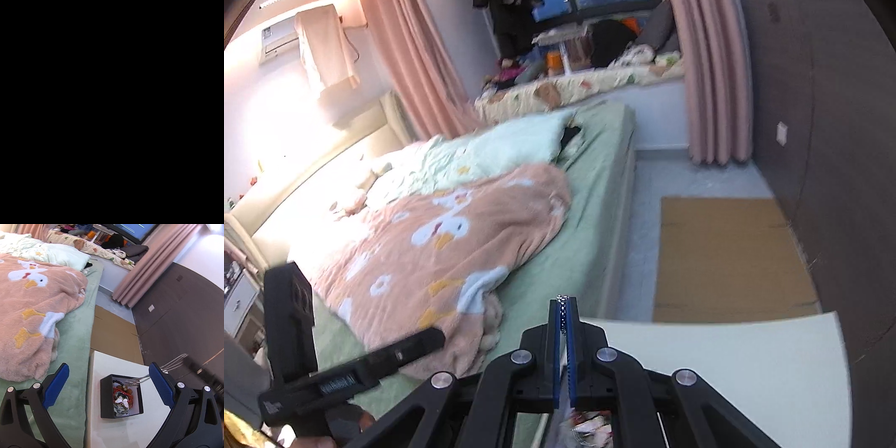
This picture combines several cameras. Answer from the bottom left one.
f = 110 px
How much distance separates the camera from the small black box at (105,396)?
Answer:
The small black box at (105,396) is at a depth of 24.4 cm.
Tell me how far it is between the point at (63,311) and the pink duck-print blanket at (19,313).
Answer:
From the point at (63,311) to the pink duck-print blanket at (19,313) it is 16.3 cm.
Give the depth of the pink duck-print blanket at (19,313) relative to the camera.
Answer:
Relative to the camera, the pink duck-print blanket at (19,313) sits at a depth of 16.9 cm.
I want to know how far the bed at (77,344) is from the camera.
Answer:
Seen from the camera, the bed at (77,344) lies at a depth of 32.9 cm.
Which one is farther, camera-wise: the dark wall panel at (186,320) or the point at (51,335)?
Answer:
In terms of distance to the camera, between the dark wall panel at (186,320) and the point at (51,335) the larger belongs to the dark wall panel at (186,320).
